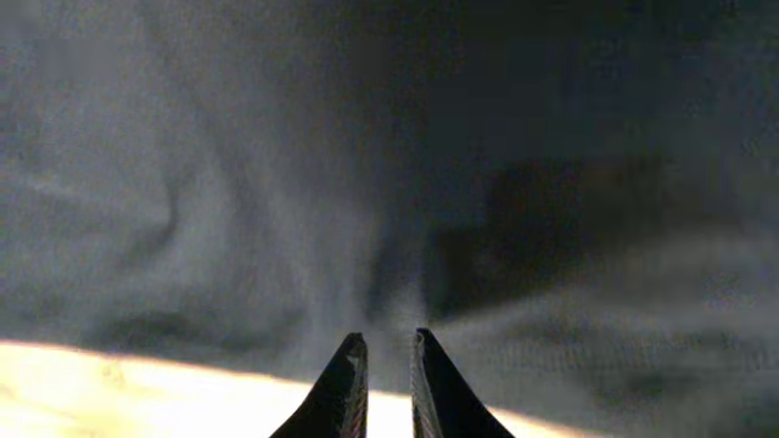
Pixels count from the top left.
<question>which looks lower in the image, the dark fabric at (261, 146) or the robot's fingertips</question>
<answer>the robot's fingertips</answer>
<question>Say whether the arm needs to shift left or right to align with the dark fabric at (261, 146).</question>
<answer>left</answer>
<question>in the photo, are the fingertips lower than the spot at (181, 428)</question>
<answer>no</answer>
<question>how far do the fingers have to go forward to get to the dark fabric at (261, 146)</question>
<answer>~0.9 in</answer>
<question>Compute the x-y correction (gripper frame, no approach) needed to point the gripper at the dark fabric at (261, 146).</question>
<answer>1.2 in to the left, then 1.8 in up</answer>
